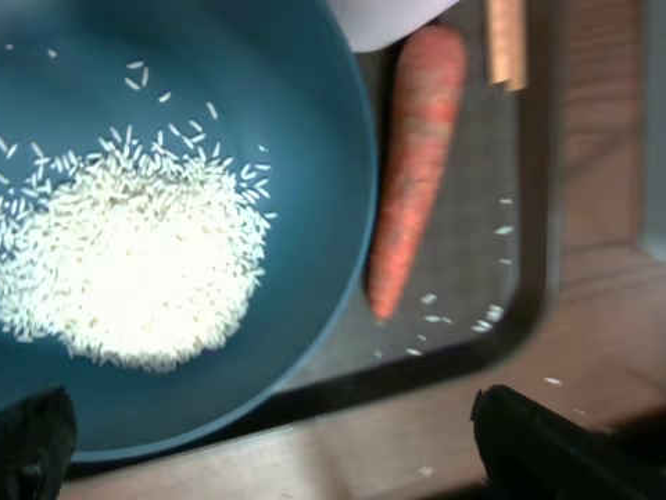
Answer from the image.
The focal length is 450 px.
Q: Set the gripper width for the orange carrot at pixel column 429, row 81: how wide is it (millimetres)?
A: Edge to edge, the orange carrot at pixel column 429, row 81 spans 24 millimetres.
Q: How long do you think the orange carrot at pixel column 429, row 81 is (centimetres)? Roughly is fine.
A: The real-world length of the orange carrot at pixel column 429, row 81 comes to approximately 13 centimetres.
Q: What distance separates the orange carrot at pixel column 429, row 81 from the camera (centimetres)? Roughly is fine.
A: The camera is separated from the orange carrot at pixel column 429, row 81 by 18 centimetres.
